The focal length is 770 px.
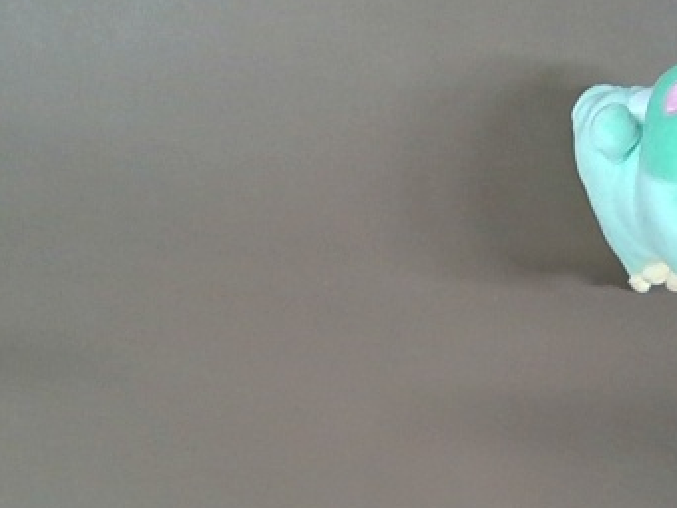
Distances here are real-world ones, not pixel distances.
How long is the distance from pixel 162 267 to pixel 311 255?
0.101m

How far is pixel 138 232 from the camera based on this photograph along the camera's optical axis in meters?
0.528

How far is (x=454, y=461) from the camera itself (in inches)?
21.30

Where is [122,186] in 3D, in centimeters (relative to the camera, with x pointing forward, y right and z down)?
(52.3, -13.9, -4.3)

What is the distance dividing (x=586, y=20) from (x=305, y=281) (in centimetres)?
24.3

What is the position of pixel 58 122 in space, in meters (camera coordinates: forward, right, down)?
(0.518, -0.176, -0.082)

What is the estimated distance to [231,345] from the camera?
1.765 ft

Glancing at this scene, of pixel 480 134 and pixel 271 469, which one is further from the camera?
pixel 271 469

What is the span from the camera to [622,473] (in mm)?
532

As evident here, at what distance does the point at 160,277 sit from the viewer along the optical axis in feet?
1.748

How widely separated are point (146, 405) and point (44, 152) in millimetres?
181

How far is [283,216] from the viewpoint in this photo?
518mm

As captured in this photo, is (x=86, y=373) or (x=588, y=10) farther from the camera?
(x=86, y=373)

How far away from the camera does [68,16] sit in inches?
19.87

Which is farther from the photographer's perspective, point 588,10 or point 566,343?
point 566,343

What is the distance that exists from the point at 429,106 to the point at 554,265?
0.437ft

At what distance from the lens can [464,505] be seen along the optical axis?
21.54 inches

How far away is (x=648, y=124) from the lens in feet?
1.200

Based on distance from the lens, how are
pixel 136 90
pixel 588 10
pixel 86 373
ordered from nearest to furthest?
pixel 588 10 → pixel 136 90 → pixel 86 373

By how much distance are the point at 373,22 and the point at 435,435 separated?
27.9 cm

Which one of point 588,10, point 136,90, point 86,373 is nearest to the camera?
point 588,10

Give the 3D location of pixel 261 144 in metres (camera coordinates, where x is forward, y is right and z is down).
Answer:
(0.509, -0.048, -0.069)

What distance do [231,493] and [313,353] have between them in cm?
12.5
